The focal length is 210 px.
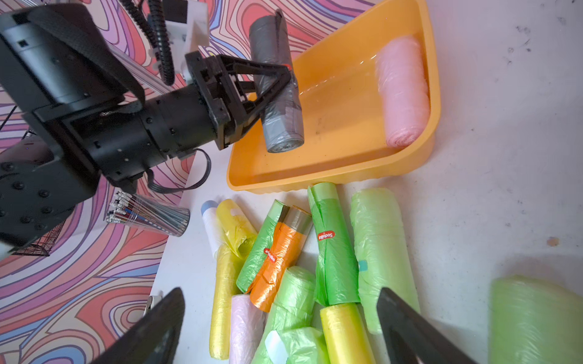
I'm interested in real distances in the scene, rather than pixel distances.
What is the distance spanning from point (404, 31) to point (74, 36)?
393 millimetres

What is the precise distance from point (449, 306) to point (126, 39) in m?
0.93

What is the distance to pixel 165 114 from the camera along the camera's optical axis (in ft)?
0.63

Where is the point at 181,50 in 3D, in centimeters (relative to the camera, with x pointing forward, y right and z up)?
(21.6, -11.9, 13.2)

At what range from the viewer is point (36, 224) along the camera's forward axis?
0.535 feet

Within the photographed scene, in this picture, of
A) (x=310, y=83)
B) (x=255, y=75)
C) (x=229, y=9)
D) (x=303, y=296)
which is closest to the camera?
(x=255, y=75)

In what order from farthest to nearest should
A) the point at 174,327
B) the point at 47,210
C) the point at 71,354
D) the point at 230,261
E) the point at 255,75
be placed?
the point at 71,354
the point at 230,261
the point at 255,75
the point at 47,210
the point at 174,327

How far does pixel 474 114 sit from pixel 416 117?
6.8 cm

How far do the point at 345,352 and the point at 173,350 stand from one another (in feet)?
0.64

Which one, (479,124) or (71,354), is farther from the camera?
(71,354)

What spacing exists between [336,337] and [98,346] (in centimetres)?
72.8

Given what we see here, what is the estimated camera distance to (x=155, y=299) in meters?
0.54

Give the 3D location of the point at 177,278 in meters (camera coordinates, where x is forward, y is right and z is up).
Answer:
(0.541, -0.308, -0.242)

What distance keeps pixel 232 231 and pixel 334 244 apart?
0.21m

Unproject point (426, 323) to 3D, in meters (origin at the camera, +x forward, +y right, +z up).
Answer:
(0.075, 0.047, -0.046)

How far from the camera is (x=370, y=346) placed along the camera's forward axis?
22.3cm

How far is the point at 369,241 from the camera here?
229mm

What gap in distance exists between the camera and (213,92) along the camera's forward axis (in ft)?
0.65

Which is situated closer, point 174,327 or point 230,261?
point 174,327

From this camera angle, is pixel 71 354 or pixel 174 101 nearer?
pixel 174 101

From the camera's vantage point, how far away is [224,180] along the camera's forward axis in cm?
56.6

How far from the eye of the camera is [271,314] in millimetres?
273

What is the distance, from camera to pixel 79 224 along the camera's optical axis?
541 millimetres
